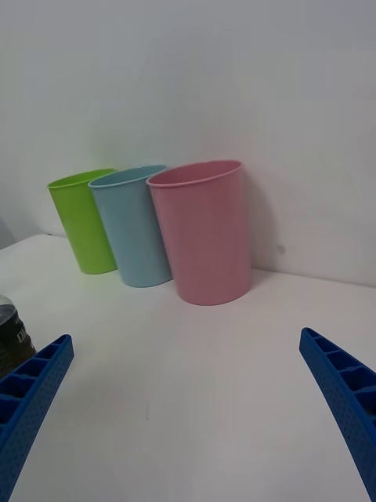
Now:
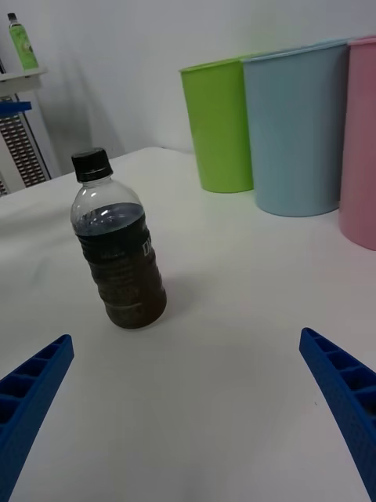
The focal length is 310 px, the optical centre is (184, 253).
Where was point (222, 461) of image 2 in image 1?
[80, 470]
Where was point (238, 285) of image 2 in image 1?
[101, 348]
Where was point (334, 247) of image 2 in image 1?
[169, 307]
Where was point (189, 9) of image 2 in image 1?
[54, 135]
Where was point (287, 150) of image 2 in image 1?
[130, 243]
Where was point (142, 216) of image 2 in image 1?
[14, 313]
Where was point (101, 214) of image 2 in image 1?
out of view
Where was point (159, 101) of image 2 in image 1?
[39, 197]
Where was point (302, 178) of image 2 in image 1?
[145, 260]
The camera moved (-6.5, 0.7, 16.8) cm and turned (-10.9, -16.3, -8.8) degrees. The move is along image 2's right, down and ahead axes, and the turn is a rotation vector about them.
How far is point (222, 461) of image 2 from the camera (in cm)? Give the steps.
In image 1: (80, 470)
Lens distortion: too large to triangulate
Estimated depth ≈ 21.0 cm
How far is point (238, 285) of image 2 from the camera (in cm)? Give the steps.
In image 1: (101, 348)
Lens distortion: small
Corrected for the turn = (101, 348) rotated by (10.9, 16.3, 8.8) degrees = (184, 278)
Disparity in x = 184 - 238 = -54 px
Pixels from centre = 184 - 184 = 0 px
Depth = (focal length × move right - pixels from centre × move ahead) / disparity = (310 × (-6.5) - 0 × 16.8) / (-54) = (-2015 - 0) / (-54) = -2015 / (-54) = 37.3 cm
